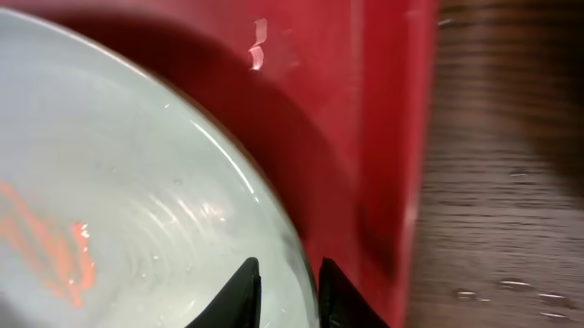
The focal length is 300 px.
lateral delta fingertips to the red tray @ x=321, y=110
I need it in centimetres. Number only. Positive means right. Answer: 1
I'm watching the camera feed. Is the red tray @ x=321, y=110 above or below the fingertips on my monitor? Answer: above
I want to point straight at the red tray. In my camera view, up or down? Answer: up
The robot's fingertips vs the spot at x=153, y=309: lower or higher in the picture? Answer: higher
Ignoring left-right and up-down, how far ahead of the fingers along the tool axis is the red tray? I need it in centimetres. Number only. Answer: 2
